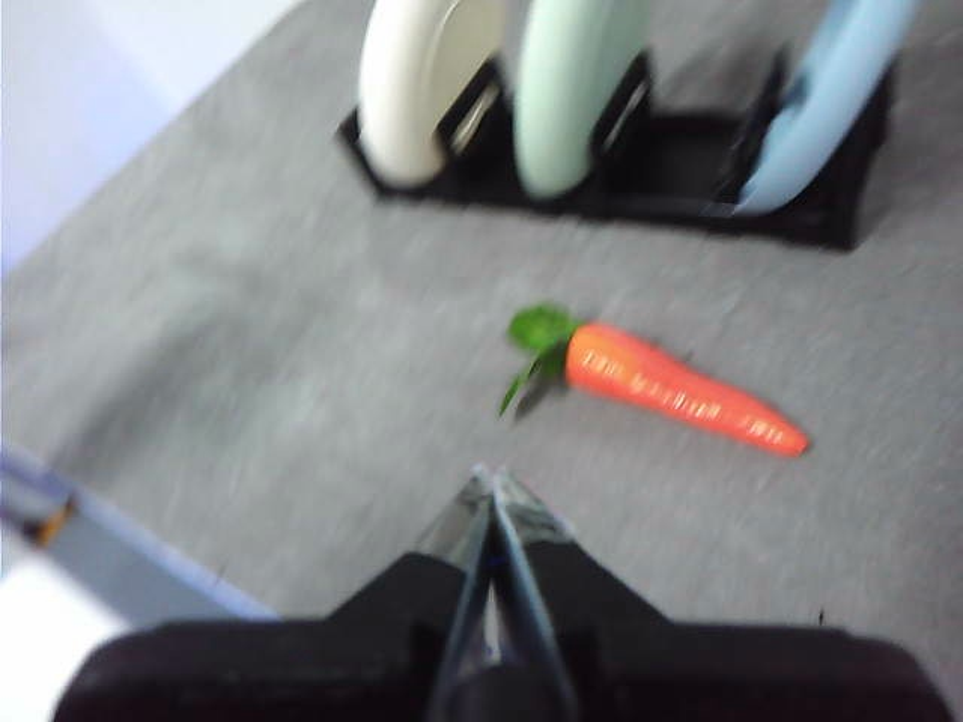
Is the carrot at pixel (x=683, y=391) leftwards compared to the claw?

nope

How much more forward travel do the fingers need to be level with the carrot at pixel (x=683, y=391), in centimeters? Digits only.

23.4

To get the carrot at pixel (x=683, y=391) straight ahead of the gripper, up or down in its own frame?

down

